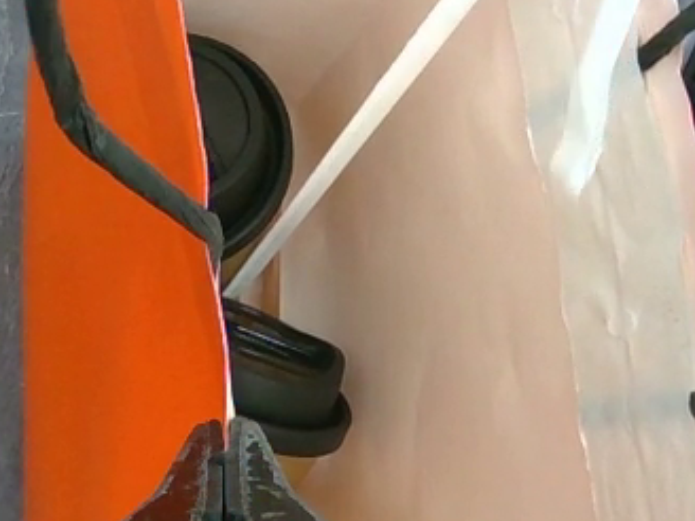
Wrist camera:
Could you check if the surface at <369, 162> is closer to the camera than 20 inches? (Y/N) Y
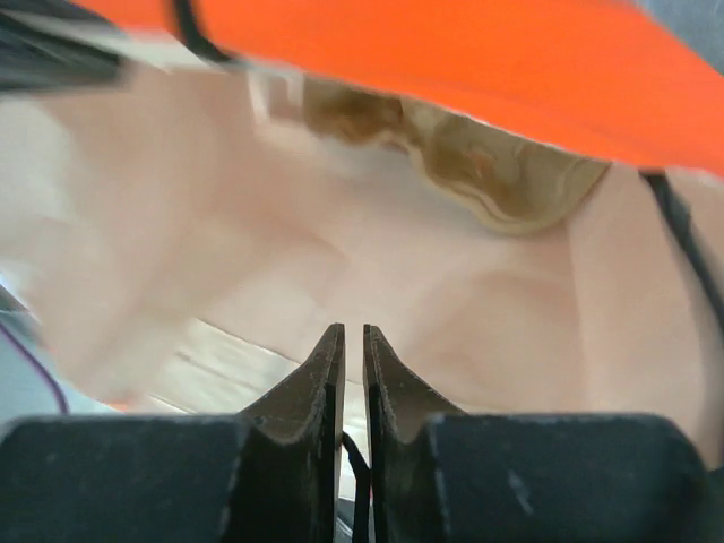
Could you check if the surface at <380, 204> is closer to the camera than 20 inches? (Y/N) Y
